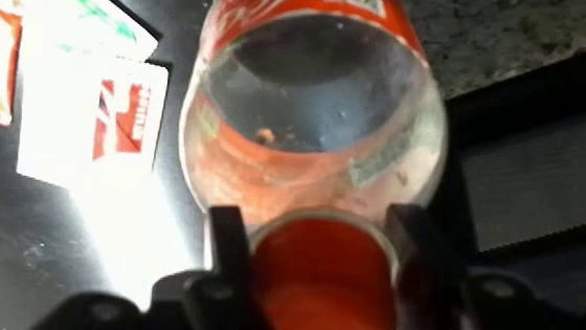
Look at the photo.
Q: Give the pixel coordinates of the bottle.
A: 314,108
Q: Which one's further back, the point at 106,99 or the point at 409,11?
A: The point at 409,11.
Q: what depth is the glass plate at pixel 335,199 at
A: No glass plate visible.
